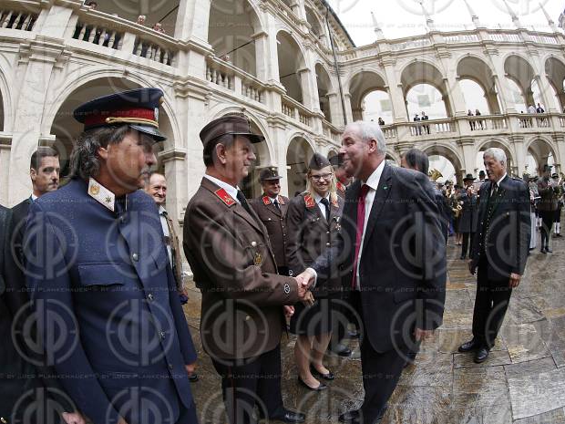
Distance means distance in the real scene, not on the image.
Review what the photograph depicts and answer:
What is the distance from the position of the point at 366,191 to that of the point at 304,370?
1736mm

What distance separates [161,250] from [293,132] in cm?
1090

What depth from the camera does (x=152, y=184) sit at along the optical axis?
132 inches

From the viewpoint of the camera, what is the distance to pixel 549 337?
332cm

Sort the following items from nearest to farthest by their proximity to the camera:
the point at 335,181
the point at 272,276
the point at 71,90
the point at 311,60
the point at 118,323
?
1. the point at 118,323
2. the point at 272,276
3. the point at 335,181
4. the point at 71,90
5. the point at 311,60

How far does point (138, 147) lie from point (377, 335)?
1768 mm

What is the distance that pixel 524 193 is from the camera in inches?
125

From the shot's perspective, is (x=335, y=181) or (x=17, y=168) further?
(x=17, y=168)

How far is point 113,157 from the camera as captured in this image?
139cm

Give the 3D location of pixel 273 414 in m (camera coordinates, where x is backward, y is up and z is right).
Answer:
(-2.16, -1.40, -0.06)

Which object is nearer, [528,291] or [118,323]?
[118,323]

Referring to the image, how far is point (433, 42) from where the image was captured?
63.9 ft

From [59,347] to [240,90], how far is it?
9.53m

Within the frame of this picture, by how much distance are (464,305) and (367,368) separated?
10.7ft

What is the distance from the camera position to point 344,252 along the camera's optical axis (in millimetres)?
2396

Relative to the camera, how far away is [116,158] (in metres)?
1.39

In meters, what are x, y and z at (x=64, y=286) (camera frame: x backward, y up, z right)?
(-1.20, -0.29, -0.84)

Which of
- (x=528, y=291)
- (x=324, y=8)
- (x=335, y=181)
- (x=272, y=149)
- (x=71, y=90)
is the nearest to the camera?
(x=335, y=181)

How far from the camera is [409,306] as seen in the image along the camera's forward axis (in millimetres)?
2021

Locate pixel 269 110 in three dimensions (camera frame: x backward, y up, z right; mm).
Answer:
(-10664, 3466, -452)

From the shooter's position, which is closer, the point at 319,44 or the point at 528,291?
the point at 528,291

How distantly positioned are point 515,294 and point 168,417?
5354 millimetres

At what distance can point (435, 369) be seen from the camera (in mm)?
2996
